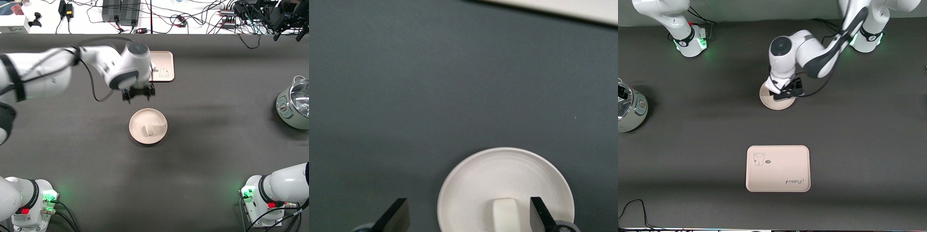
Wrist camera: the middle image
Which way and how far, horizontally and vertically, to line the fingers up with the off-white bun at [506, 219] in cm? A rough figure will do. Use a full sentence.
Pointing the fingers straight at the off-white bun at [506, 219] calls for a shift of 4 cm right and 8 cm down.

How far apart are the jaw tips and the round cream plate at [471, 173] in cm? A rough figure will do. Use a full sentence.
Measured from the fingertips, the round cream plate at [471, 173] is 15 cm away.

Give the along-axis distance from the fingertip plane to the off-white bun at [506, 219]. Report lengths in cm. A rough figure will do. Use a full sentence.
Moving straight along its axis, the tool tip reaches the level of the off-white bun at [506, 219] after 14 cm.

